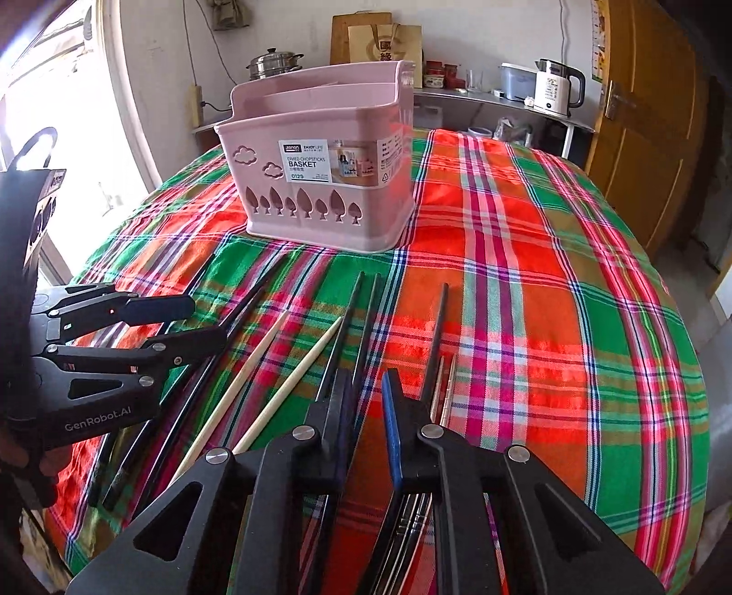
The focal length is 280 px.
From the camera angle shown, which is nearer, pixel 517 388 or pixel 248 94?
pixel 517 388

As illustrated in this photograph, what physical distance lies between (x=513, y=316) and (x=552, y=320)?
0.030 metres

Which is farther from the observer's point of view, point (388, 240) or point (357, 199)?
point (388, 240)

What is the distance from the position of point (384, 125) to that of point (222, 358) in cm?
17.4

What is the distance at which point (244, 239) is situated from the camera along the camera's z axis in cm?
23.5

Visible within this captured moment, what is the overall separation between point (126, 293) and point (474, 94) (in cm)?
131.2

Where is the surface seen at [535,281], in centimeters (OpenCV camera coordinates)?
(12.5, -1.9, 17.8)

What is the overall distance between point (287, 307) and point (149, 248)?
22.1 cm

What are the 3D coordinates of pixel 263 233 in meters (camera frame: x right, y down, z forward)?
(-0.091, -0.068, 0.240)

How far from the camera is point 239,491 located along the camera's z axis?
0.060m

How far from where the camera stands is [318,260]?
0.684ft

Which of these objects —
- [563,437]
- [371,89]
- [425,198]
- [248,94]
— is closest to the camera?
[563,437]

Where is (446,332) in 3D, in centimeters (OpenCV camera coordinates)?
(4.8, 1.5, 16.0)

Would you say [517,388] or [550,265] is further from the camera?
[550,265]

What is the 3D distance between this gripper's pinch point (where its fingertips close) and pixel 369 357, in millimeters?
27

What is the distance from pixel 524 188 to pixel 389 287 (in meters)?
0.240

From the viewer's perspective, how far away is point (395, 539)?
92 mm

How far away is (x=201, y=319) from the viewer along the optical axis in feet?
0.594

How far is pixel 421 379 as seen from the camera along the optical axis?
143 millimetres

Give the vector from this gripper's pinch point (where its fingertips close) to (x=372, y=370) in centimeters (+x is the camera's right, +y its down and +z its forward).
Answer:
(0.3, -0.3, 2.0)

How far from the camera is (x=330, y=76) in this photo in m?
0.190

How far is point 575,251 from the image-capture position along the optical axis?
0.652 ft

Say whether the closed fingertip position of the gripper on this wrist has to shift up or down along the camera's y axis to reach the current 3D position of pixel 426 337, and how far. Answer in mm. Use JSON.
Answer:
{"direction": "up", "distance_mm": 19}

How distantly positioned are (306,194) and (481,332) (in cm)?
15.4

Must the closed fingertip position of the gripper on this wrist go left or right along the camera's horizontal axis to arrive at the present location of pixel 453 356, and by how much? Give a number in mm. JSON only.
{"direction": "right", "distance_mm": 48}

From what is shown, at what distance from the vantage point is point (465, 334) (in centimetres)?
15.8

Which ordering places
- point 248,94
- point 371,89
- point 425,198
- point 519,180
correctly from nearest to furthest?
point 371,89 → point 248,94 → point 425,198 → point 519,180
